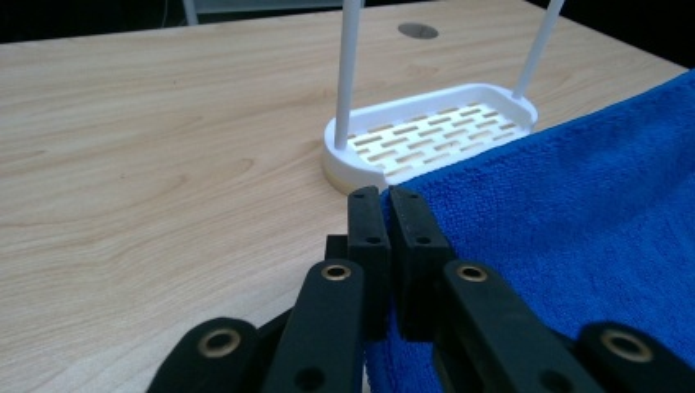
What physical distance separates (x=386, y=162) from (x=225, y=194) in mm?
101

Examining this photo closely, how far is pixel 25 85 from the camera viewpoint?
0.275m

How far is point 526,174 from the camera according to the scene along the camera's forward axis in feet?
0.414

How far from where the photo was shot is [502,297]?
6.2cm

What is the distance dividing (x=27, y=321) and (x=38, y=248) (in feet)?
0.136

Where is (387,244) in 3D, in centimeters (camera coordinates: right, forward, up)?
(0.8, 7.6, -1.0)

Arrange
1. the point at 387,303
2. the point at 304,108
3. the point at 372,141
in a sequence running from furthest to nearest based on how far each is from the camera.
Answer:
the point at 304,108 → the point at 372,141 → the point at 387,303

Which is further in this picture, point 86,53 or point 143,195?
point 86,53

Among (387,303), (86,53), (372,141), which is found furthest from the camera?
(86,53)

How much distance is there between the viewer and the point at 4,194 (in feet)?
0.656

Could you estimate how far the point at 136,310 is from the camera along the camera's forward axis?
6.32 inches

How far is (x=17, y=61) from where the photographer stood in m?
0.299

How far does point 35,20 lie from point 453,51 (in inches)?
67.92

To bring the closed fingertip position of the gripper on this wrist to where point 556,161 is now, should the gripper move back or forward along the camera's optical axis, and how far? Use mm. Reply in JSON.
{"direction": "forward", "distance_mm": 39}

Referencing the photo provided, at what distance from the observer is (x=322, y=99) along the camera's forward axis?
300mm

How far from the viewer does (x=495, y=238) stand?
12.4cm

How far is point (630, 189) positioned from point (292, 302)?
17.3 cm

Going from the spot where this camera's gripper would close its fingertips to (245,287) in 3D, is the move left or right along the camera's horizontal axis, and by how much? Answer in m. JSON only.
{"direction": "left", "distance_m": 0.060}

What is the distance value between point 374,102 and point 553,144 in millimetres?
176

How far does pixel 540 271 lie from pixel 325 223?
4.36 inches

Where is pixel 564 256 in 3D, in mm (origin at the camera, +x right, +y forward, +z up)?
(96, 157, -26)

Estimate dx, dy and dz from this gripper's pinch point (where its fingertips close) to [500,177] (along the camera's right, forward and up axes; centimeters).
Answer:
(4.1, 0.4, 1.4)

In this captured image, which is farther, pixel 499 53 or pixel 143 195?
pixel 499 53

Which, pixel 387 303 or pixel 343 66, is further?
pixel 343 66

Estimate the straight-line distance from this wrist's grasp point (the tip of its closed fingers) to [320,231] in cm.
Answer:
9.2

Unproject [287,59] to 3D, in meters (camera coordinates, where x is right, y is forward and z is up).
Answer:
(-0.058, 0.344, 0.133)

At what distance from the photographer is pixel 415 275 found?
75 mm
